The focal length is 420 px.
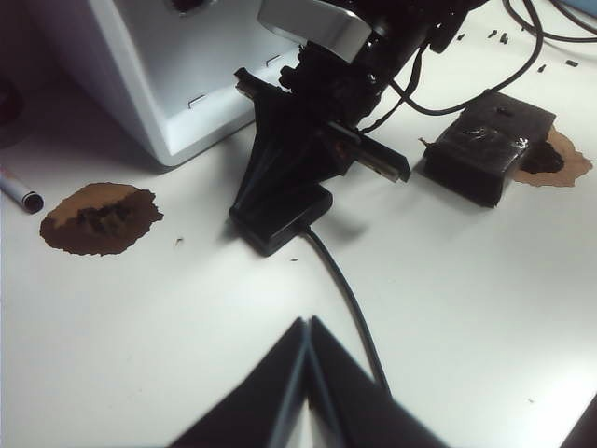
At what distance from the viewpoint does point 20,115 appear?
446 millimetres

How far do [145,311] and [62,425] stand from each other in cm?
8.8

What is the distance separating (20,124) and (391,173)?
1.323ft

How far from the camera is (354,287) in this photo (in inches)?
12.52

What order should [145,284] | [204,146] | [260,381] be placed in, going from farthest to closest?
[204,146] > [145,284] > [260,381]

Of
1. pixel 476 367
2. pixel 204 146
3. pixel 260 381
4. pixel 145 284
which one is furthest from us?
pixel 204 146

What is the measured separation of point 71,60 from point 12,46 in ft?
0.30

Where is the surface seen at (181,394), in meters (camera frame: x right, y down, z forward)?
(-0.083, 0.112, 0.282)

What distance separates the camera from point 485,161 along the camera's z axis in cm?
34.5

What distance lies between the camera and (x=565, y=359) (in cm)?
27.9

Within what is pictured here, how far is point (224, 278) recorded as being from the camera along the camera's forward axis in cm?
33.1

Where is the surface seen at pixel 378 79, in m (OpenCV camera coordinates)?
(0.050, -0.101, 0.295)

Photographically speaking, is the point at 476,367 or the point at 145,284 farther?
the point at 145,284

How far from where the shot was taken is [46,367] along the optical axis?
0.30 m

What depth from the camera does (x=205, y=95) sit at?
441 millimetres

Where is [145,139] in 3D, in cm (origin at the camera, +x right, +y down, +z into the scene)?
(-14.8, -7.9, 39.0)

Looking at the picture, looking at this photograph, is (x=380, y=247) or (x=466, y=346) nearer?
(x=466, y=346)

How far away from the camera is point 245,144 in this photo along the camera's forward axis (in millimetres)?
424

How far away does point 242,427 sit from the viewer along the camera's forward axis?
64 millimetres

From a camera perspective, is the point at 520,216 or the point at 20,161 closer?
the point at 520,216

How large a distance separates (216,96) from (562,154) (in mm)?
341

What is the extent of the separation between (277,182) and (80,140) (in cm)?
25.5

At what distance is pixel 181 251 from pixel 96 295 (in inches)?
2.81
